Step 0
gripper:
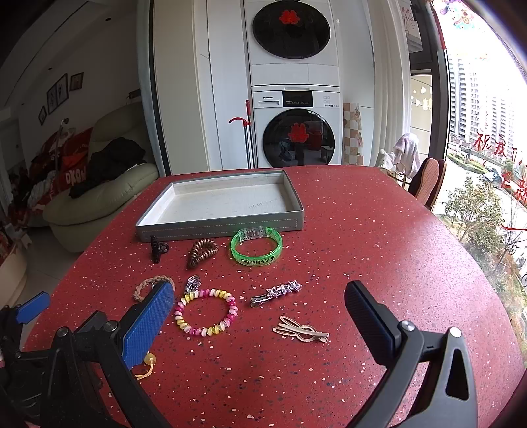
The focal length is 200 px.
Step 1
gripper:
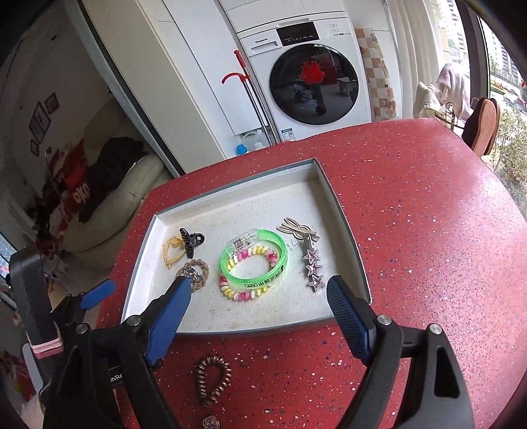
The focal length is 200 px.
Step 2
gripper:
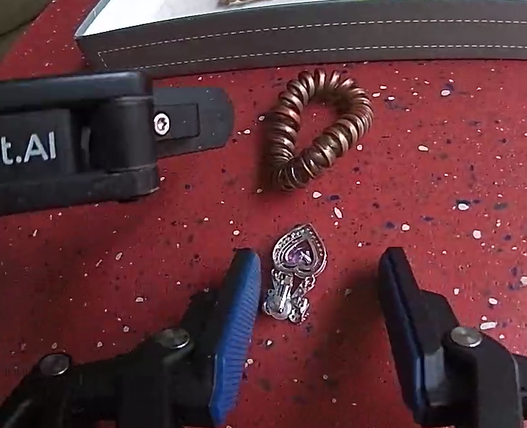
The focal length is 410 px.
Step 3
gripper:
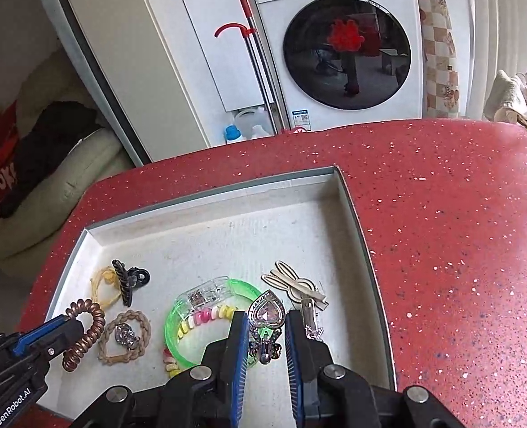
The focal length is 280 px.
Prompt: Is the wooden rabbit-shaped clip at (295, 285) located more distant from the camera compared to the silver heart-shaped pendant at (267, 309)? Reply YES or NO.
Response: YES

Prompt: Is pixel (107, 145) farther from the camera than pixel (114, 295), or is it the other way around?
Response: pixel (107, 145)

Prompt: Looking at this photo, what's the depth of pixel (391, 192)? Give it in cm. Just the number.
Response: 24.3

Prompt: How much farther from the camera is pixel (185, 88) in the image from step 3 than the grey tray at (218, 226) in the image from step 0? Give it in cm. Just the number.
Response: 49.8

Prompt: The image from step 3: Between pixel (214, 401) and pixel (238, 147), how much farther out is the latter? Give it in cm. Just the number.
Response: 31.4

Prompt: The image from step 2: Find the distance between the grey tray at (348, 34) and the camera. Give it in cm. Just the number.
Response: 16.5

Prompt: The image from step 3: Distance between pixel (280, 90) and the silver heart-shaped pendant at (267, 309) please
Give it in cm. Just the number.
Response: 106.2

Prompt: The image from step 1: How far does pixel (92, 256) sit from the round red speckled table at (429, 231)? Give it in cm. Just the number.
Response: 159.2

